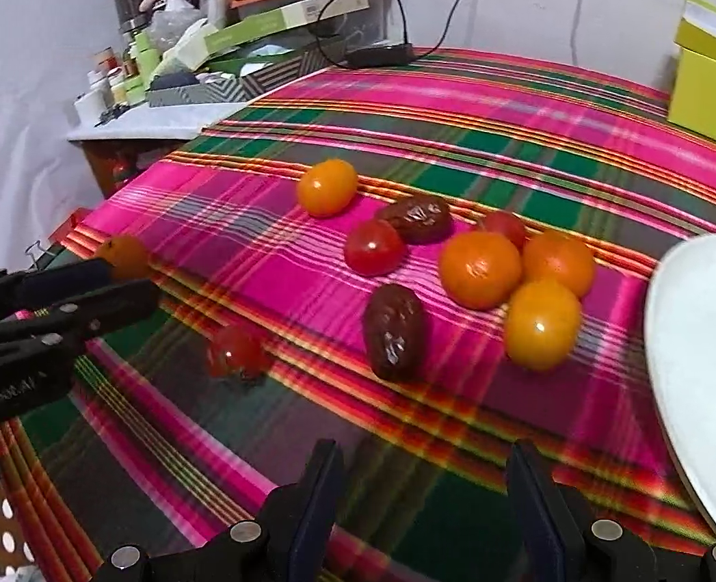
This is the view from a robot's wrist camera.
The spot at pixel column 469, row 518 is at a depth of 12.1 cm.
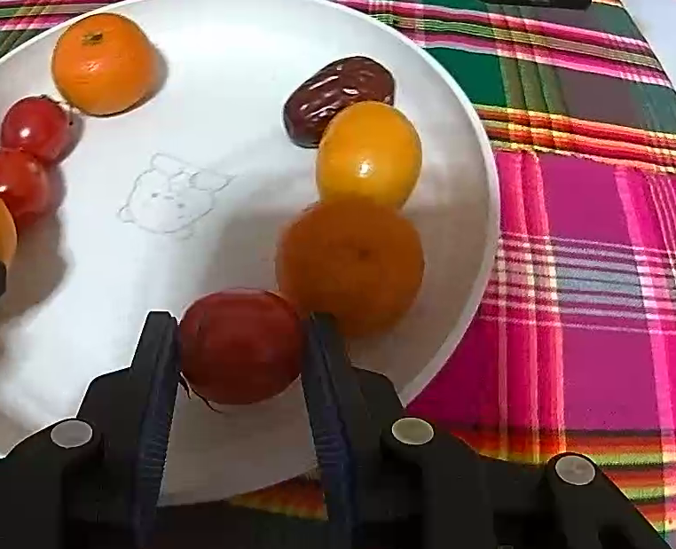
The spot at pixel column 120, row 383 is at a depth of 9.2 cm.
